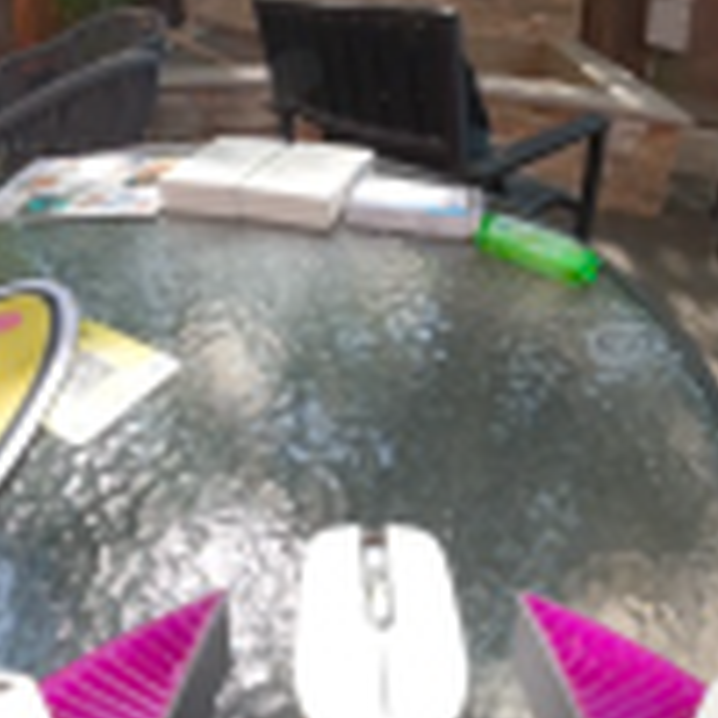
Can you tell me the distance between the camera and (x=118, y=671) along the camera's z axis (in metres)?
0.108

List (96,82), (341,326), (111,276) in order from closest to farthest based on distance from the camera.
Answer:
1. (341,326)
2. (111,276)
3. (96,82)

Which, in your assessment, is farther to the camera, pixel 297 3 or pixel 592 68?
pixel 592 68

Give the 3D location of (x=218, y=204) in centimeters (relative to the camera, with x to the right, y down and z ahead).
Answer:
(-11.4, -12.6, 49.2)

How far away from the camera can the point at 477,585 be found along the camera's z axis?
23.5 cm

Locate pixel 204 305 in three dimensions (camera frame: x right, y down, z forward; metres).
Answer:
(-0.098, -0.035, 0.392)

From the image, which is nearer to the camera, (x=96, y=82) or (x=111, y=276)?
(x=111, y=276)

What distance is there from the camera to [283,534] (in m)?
0.253

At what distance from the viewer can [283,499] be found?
26.9 centimetres

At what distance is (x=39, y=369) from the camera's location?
33.3cm

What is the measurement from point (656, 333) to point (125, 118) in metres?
0.860

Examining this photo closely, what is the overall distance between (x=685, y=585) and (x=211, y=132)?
2.366 meters

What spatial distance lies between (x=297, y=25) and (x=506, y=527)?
99.5 centimetres

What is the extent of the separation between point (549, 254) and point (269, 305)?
199 mm

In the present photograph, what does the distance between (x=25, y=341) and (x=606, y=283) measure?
398mm

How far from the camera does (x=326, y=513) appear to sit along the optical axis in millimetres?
263

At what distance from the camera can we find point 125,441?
293 millimetres

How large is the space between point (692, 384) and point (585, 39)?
401.4cm

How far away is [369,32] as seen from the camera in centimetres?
88.5

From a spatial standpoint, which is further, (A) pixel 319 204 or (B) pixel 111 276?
(A) pixel 319 204

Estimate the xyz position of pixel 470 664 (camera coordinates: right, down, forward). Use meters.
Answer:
(0.040, 0.110, 0.206)

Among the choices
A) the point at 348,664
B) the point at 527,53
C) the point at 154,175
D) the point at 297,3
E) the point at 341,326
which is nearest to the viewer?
the point at 348,664

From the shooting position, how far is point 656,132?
7.015ft
